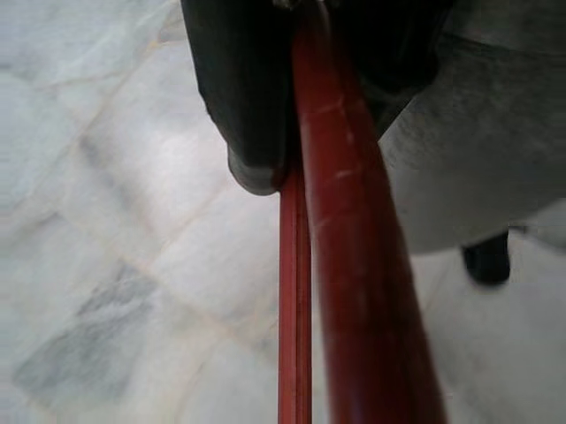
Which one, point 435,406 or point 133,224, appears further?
point 133,224

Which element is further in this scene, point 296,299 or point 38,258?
point 38,258

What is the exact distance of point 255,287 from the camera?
54.8cm

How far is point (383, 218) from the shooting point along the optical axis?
52mm

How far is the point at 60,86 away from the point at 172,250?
1.217 feet

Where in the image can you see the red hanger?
(355,264)

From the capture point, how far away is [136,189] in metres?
0.589

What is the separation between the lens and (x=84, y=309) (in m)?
0.542

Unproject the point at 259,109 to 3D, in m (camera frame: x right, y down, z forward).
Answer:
(-0.004, -0.019, 0.063)

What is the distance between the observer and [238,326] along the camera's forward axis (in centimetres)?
53.3

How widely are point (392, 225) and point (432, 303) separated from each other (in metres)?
0.539

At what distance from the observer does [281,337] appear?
8.3 centimetres

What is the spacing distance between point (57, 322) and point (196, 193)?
0.291 meters

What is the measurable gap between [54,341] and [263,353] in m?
0.319

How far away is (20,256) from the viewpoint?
0.560m

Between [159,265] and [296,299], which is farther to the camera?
[159,265]

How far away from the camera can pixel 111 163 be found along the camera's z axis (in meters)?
0.600

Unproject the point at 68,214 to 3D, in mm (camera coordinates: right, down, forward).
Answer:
(-353, -3, 578)
